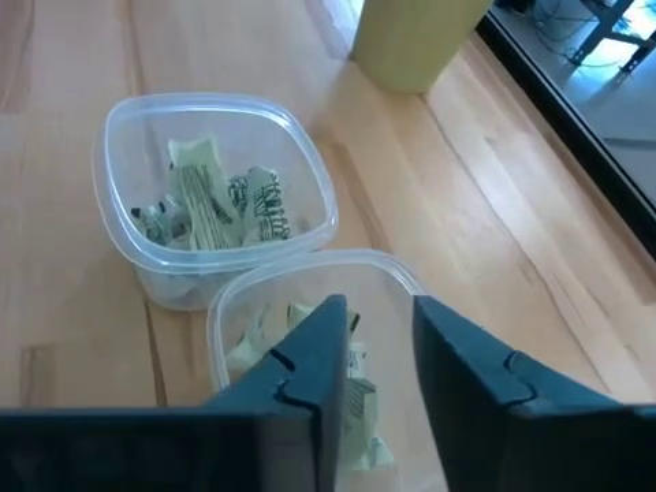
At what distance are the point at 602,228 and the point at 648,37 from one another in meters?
3.459

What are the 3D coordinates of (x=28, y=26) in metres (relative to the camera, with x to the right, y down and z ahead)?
(-0.177, -0.130, 0.268)

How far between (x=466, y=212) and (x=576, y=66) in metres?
3.058

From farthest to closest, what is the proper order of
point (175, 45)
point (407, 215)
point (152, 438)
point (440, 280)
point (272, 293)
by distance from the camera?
1. point (175, 45)
2. point (407, 215)
3. point (440, 280)
4. point (272, 293)
5. point (152, 438)

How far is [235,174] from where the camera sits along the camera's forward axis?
0.205 metres

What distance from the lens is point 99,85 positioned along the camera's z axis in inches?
10.17

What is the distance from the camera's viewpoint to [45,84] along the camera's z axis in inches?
9.70

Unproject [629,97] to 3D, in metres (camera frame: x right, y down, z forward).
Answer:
(1.876, -0.924, 2.671)

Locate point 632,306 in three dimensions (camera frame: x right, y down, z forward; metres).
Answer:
(0.205, 0.041, 0.290)

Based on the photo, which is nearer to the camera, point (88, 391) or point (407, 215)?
point (88, 391)

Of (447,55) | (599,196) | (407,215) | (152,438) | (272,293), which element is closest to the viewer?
(152,438)

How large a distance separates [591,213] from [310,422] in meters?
0.360

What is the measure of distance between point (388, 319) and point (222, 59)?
0.228 m

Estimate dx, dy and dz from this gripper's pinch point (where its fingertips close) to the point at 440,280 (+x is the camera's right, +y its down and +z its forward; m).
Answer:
(0.049, 0.002, 0.143)

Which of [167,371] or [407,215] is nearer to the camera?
[167,371]

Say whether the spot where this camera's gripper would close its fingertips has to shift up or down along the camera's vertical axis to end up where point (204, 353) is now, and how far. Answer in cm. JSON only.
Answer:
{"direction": "down", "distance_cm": 2.7}

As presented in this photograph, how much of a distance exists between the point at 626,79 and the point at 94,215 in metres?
3.501

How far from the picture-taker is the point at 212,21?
1.088 feet

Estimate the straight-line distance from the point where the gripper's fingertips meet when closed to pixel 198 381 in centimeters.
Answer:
10.5

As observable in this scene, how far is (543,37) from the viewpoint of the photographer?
2.898m

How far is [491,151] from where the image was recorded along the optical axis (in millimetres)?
348

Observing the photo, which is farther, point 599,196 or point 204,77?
point 599,196

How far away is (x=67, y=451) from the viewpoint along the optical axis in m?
0.035

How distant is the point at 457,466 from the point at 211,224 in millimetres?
141

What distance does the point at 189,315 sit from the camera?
19.5 cm

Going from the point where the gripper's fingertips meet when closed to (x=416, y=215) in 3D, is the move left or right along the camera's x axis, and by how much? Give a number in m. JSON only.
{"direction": "right", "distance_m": 0.040}

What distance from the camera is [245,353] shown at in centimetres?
13.9
